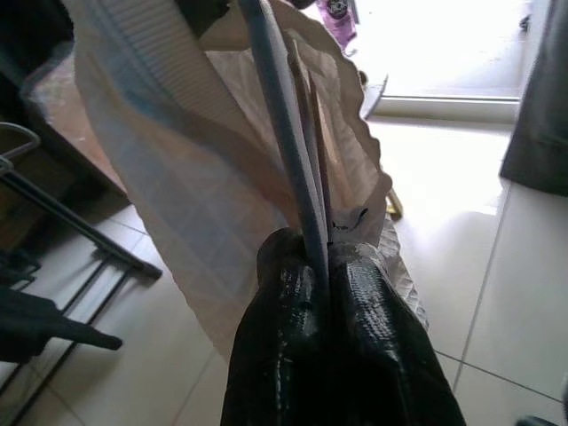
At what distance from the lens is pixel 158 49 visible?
0.115m

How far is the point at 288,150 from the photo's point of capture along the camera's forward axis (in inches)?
2.63

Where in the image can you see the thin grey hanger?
[282, 133]

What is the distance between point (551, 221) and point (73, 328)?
3.956ft

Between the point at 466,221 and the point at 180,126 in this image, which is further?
the point at 466,221

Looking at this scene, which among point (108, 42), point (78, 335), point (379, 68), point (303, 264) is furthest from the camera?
point (78, 335)

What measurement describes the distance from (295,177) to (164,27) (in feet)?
0.257

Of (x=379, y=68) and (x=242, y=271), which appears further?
(x=379, y=68)

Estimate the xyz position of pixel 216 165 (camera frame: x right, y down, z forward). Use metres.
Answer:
(-0.024, -0.016, 0.120)

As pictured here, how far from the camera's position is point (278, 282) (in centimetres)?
6.6

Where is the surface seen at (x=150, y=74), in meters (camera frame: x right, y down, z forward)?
(-0.046, -0.046, 0.117)

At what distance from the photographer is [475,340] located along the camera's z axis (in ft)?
2.570

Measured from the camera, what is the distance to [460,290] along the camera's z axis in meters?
0.839

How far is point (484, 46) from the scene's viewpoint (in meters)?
1.140

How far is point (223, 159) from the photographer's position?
0.395 feet

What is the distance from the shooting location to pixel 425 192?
100.9 cm

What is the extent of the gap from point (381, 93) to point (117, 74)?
0.639 m

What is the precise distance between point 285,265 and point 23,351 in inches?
39.90
